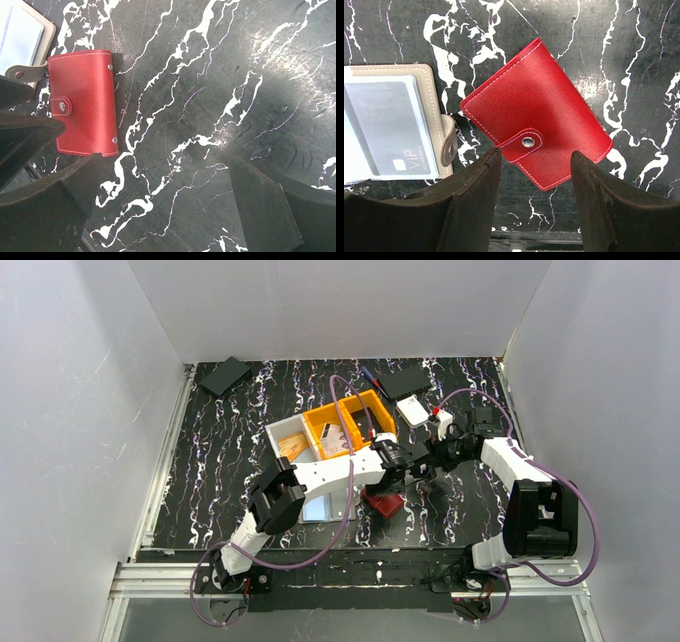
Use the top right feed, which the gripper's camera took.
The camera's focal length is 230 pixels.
What depth would a depth sensor at the camera report for the tan wallet at 388,132? Roughly is fine.
18 centimetres

What depth would a depth sensor at the camera report for the snap strap at 525,143? Roughly is fine.
17 centimetres

Tell me the sideways offset of the tan wallet at 388,132 relative to the end effector. Roughly is fine.
left by 12 centimetres

